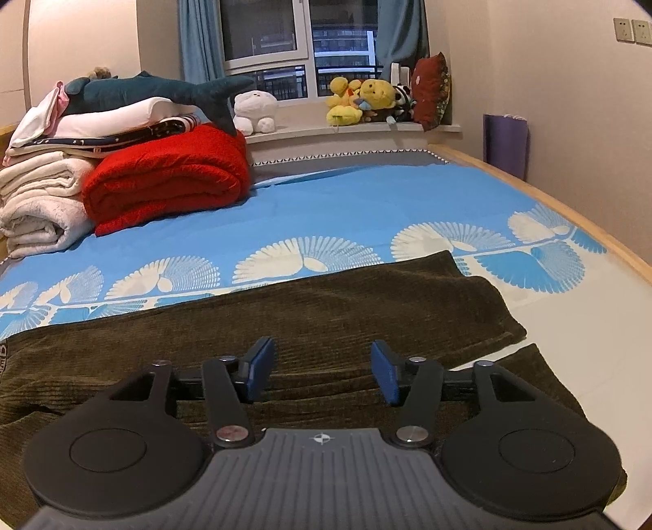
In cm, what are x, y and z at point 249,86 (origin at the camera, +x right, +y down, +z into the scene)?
(-23.8, -59.0, 81.0)

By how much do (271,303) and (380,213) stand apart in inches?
15.39

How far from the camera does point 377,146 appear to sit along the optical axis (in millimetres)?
1292

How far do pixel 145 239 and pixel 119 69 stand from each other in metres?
1.007

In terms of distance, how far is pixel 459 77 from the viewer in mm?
1120

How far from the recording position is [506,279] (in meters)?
0.438

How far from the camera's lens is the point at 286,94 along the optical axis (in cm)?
189.4

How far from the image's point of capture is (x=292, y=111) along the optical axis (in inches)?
62.80

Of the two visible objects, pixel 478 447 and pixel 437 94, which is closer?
pixel 478 447

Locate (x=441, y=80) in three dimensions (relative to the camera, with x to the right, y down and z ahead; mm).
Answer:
(531, -876, 1104)

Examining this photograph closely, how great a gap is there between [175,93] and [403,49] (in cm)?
138.3

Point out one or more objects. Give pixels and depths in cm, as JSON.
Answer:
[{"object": "pants", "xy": [326, 310], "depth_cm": 42.3}]

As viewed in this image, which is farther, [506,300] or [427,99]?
[427,99]

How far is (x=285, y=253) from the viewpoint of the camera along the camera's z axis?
0.589m

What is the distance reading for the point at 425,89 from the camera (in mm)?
1176

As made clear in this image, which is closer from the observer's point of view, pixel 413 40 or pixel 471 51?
pixel 471 51

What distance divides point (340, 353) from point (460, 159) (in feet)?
3.281

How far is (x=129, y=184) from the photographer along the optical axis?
750mm
